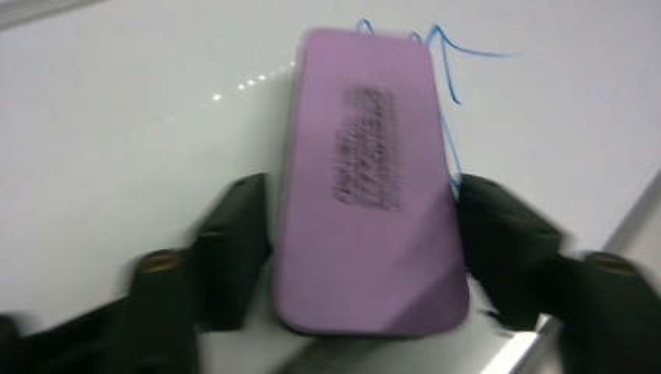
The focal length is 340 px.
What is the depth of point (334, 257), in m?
0.082
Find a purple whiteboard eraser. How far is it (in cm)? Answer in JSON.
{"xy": [370, 271], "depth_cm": 8.1}
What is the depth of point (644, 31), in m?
0.215
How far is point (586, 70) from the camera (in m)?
0.187
